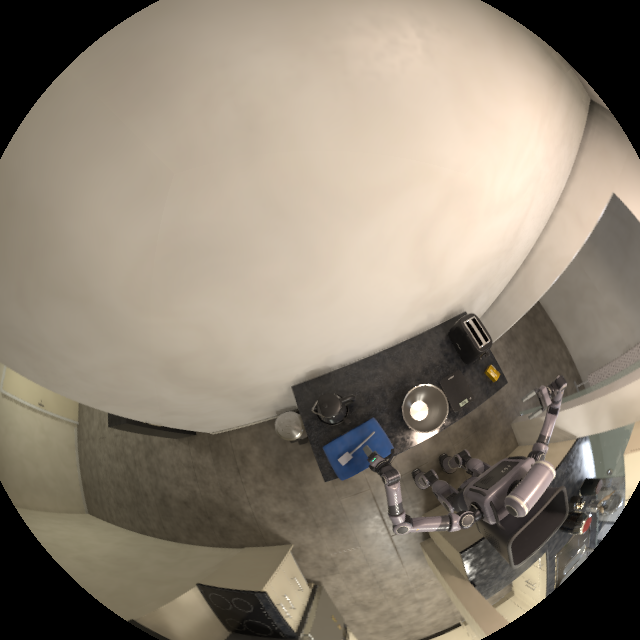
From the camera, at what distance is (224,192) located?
0.304 meters

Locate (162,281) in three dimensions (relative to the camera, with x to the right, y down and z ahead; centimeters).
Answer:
(-35.5, -8.7, 39.1)

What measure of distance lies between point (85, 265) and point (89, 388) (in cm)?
79.9

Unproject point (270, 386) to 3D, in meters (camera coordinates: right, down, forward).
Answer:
(-0.281, 0.378, 1.166)

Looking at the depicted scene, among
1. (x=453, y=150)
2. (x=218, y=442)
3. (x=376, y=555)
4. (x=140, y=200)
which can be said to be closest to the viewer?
(x=140, y=200)

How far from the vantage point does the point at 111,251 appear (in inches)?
10.70

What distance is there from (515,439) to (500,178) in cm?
253.4

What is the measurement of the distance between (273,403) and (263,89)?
5.465 ft

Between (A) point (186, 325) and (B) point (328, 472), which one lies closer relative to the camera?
(A) point (186, 325)

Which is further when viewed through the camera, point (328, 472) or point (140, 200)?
point (328, 472)

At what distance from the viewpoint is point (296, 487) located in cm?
160.5

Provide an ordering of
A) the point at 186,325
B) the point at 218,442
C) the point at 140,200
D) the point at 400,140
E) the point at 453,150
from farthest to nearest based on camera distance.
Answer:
the point at 218,442 → the point at 186,325 → the point at 453,150 → the point at 400,140 → the point at 140,200

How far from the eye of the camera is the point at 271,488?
1.614 meters

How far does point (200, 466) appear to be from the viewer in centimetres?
175.5

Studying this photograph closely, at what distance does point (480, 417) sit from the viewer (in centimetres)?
163.4

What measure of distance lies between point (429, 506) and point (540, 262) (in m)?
2.251

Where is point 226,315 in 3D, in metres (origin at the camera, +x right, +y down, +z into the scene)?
(-0.262, -0.013, 0.567)

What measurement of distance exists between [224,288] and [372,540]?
2374 mm

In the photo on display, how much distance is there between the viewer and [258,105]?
0.198m

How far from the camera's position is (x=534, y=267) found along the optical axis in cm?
96.2

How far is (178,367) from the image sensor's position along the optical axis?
2.266 ft

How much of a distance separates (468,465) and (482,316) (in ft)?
4.585

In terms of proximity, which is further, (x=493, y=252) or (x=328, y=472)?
(x=328, y=472)
